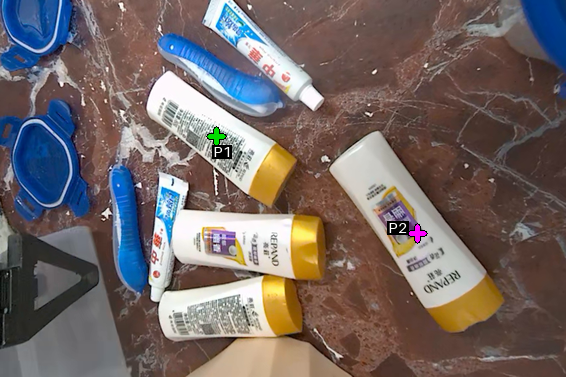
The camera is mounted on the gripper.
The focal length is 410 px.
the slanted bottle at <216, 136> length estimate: 12 centimetres
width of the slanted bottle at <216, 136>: 4 centimetres
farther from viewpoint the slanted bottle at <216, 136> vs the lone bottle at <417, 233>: the slanted bottle
